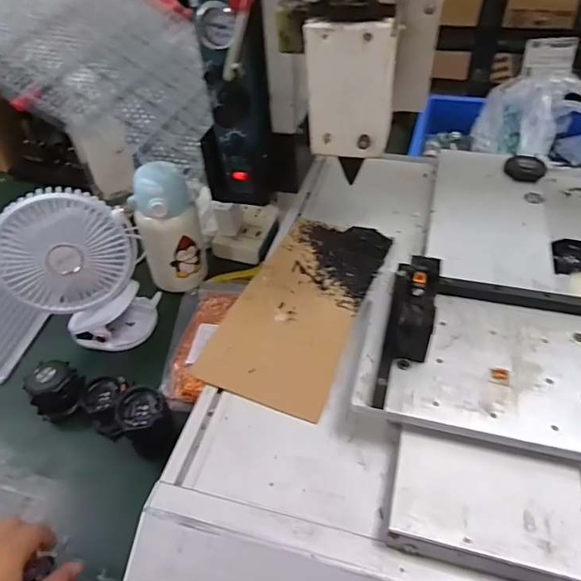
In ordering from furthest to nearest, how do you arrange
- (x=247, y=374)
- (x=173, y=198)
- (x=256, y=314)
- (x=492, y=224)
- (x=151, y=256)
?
(x=151, y=256) > (x=173, y=198) > (x=492, y=224) > (x=256, y=314) > (x=247, y=374)

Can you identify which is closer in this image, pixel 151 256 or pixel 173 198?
pixel 173 198

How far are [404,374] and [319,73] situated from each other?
0.738 ft

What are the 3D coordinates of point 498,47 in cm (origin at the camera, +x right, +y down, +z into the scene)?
(35.9, -41.9, 83.7)

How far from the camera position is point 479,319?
40.3 cm

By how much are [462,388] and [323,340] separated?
0.431 ft

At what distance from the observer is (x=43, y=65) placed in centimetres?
62.7

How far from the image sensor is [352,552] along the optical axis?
316 mm

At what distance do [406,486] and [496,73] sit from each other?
0.81m

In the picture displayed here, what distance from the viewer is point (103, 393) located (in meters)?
0.56

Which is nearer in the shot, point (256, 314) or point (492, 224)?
point (256, 314)

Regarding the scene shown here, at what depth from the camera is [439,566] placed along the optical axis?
0.31 metres

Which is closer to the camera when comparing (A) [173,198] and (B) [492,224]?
(B) [492,224]

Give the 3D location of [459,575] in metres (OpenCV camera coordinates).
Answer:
(0.108, 0.181, 0.303)

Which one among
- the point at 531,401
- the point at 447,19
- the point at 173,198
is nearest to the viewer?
the point at 531,401

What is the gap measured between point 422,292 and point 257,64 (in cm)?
31.9

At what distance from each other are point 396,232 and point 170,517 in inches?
14.67

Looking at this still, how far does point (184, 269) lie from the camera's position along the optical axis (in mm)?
680

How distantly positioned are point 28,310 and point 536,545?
0.66m

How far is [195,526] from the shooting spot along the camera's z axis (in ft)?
1.08

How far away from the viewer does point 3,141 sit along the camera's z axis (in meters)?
0.93

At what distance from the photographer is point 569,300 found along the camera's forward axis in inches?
15.54

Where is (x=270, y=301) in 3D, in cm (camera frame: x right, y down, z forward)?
(-1.9, 1.1, 47.1)
